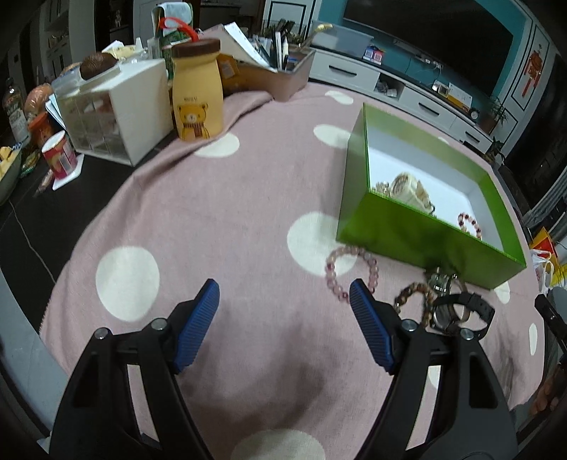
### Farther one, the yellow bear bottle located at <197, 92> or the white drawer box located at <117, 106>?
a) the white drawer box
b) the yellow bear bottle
b) the yellow bear bottle

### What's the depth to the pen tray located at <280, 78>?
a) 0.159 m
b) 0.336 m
b) 0.336 m

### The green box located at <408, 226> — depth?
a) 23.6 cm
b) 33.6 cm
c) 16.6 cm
c) 16.6 cm

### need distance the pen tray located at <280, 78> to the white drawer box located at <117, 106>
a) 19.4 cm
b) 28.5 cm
b) 28.5 cm

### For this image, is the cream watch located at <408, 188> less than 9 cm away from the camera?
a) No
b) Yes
a) No

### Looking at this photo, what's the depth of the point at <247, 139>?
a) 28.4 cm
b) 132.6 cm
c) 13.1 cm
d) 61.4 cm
a) 28.4 cm

